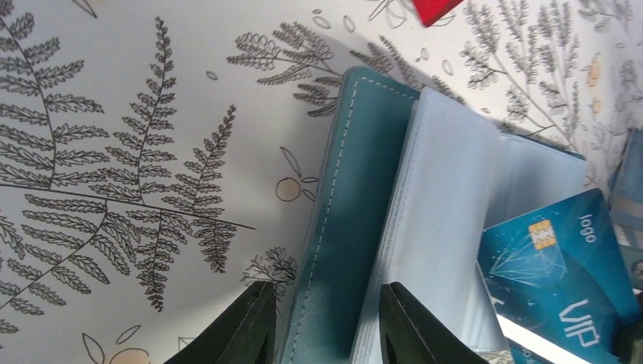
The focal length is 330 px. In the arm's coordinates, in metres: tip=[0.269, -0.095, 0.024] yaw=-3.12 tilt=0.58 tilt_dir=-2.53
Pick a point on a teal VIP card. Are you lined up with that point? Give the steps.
Teal VIP card: pixel (550, 259)
Going straight down, the gripper lands at: (315, 287)
Error right in the picture ≈ 0.096 m
Error up in the picture ≈ -0.003 m
Picture right, in the arm's axes = (cos(yaw), sin(yaw)) = (cos(-3.12), sin(-3.12)) = (-1.000, -0.022)
Picture up, in the arm's axes = (-sin(yaw), cos(yaw)) = (0.022, -1.000)
Move = error right × picture right + error up × picture up = 0.096 × (-1.000, -0.022) + (-0.003) × (0.022, -1.000) = (-0.096, 0.001) m
Target = tip + move = (0.269, -0.095) + (-0.096, 0.001) = (0.173, -0.094) m
Distance to move = √((-0.096)² + 0.001²) = 0.096 m
Lined up (within 0.02 m)? 0.096 ≥ 0.02, so no
